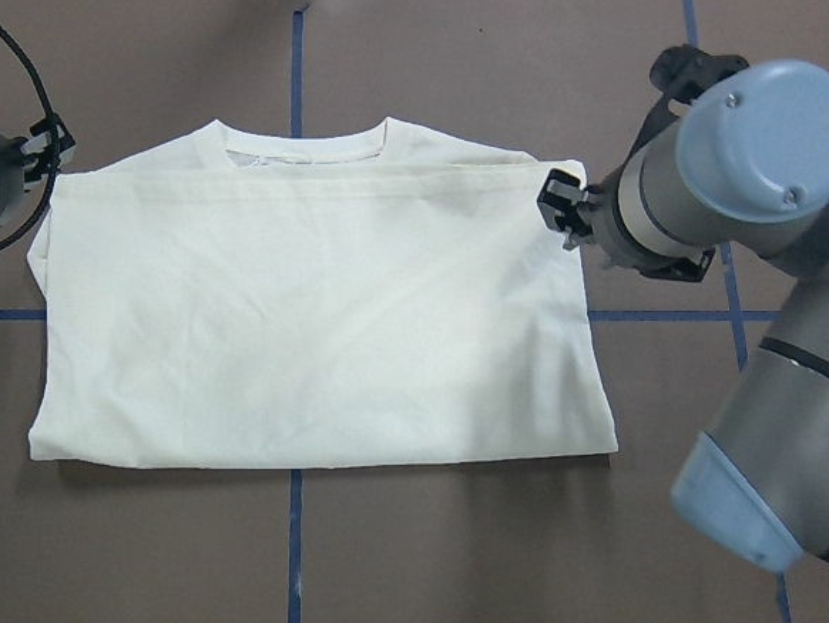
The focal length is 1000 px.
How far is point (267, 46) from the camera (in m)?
1.012
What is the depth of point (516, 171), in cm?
93.9
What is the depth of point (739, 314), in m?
0.904
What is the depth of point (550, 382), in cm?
86.1
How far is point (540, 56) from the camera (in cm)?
101.2
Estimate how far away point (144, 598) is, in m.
0.811
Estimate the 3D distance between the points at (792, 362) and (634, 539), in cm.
32.2
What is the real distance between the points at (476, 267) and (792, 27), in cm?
45.7
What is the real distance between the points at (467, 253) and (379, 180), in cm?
11.3
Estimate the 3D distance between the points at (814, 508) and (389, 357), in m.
0.405
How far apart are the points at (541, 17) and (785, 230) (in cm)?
59.7
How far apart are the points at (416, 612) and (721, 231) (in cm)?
38.3
